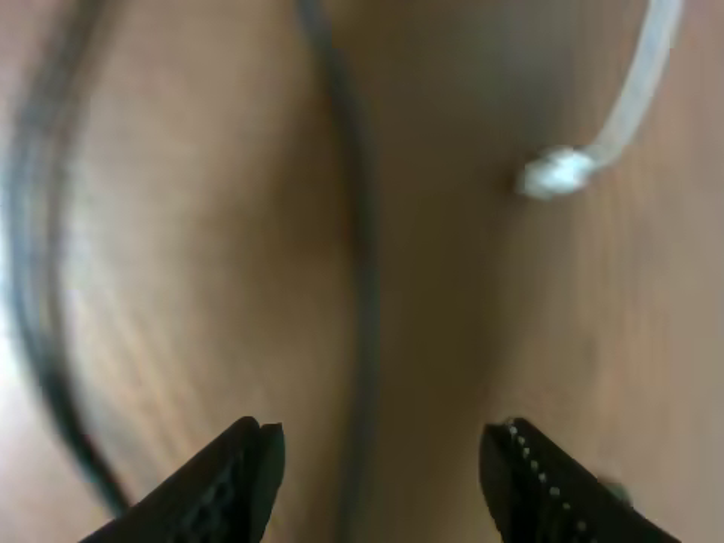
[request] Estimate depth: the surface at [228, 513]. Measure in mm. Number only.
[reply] 61
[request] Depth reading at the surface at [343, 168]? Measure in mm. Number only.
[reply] 159
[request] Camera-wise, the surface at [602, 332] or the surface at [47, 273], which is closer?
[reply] surface at [47, 273]
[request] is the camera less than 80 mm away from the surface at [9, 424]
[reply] no
